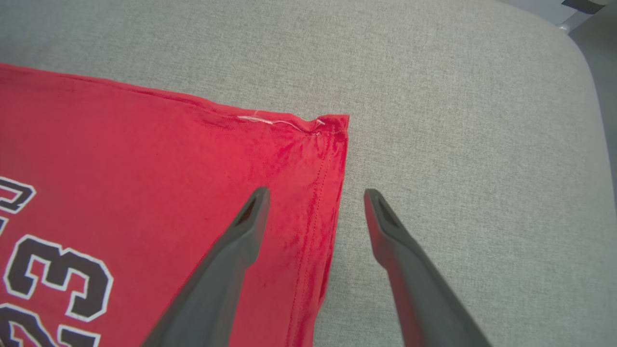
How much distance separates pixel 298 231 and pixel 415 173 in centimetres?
10.4

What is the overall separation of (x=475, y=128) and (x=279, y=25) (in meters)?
0.20

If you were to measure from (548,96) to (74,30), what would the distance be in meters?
0.45

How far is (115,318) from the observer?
152 mm

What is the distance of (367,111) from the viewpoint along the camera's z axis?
196mm

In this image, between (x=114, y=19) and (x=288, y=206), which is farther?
(x=114, y=19)

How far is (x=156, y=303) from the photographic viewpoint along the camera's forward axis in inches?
6.07

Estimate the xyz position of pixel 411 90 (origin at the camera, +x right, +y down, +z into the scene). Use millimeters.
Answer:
(91, -72, 206)

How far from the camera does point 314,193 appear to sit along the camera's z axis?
0.17 metres

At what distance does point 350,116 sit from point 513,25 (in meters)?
0.23

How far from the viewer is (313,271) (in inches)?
6.45

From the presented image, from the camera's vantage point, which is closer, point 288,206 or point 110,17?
point 288,206

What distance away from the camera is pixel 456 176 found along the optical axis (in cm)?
19.0

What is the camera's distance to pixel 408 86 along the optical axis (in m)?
0.21

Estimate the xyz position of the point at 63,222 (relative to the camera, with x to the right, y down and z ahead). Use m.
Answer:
(-0.173, 0.036, 0.159)

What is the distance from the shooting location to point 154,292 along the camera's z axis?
6.11 inches

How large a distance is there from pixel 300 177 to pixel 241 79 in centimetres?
9.6

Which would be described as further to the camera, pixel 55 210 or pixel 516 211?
pixel 516 211

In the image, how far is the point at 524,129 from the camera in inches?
8.25

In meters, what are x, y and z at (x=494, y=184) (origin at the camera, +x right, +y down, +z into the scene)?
(0.156, 0.010, 0.193)

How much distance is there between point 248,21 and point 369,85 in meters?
0.12
